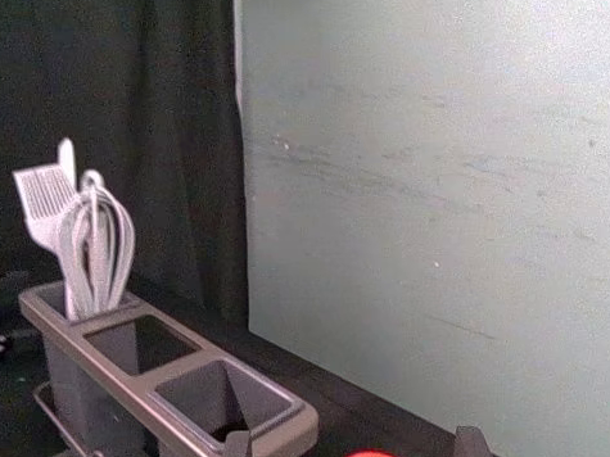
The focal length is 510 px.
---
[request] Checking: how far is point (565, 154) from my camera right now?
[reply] About 63.6 cm.
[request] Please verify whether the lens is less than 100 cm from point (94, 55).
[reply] Yes.
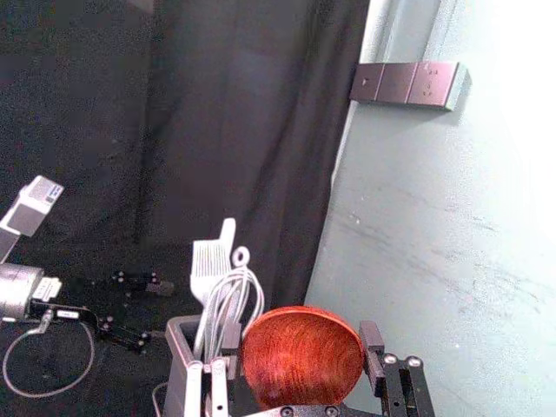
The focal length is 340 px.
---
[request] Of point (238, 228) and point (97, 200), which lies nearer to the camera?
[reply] Point (97, 200).
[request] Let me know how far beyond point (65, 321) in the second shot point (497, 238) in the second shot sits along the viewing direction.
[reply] About 23.4 cm.
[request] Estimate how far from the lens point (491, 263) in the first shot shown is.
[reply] About 73.1 cm.
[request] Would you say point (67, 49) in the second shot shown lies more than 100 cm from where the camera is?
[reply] No.
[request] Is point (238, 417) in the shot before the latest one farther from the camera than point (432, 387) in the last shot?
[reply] No.
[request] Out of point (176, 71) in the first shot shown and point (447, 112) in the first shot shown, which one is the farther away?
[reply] Point (176, 71) in the first shot shown.
